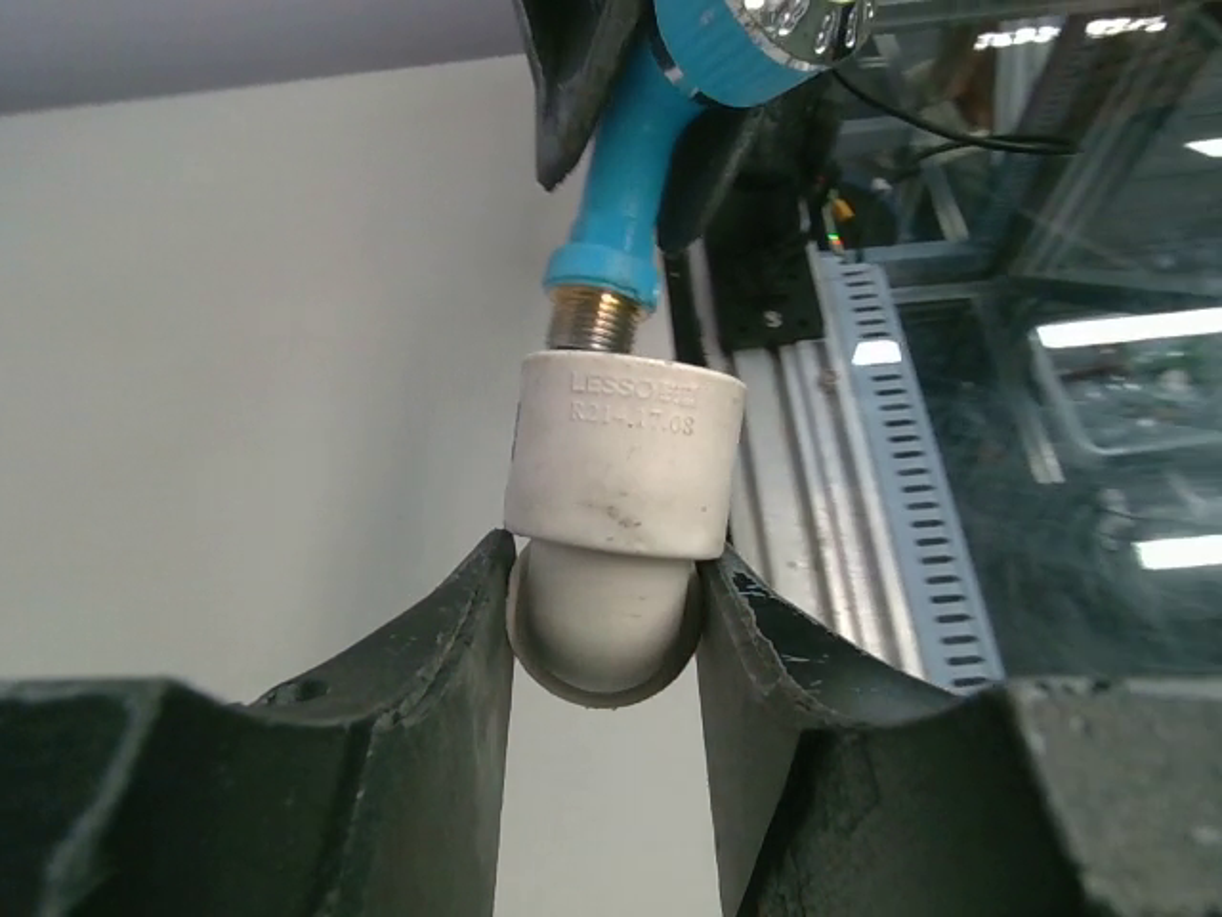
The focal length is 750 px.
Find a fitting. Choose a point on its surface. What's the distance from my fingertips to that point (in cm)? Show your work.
Where the fingertips would meet: pixel (605, 552), depth ≈ 14.9 cm
Fitting: pixel (625, 444), depth ≈ 10.8 cm
Ahead = object depth - fingertip depth = 10.8 - 14.9 = -4.1 cm
Right of the fingertips ≈ 0.3 cm
Down from the fingertips ≈ -2.1 cm
Total distance = √(ahead² + right² + down²) = √((-4.1)² + 0.3² + (-2.1)²) = 4.6 cm
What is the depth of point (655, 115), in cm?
16.3
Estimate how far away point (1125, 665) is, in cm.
38.2
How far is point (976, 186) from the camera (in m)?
0.55
